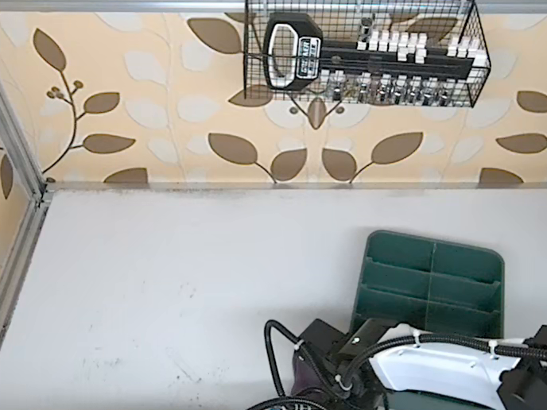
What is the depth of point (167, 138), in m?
1.170
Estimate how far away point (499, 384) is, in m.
0.517
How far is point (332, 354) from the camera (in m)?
0.754
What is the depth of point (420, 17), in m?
0.951
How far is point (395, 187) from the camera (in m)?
1.231
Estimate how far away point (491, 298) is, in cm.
100.0
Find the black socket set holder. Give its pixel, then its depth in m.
(384, 67), 0.846 m
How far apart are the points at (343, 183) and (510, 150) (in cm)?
34.6
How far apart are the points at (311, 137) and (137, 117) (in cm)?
34.1
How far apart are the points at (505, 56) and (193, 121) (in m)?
0.580
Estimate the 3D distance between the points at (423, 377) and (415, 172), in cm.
70.9
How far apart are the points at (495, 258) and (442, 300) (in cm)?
12.9
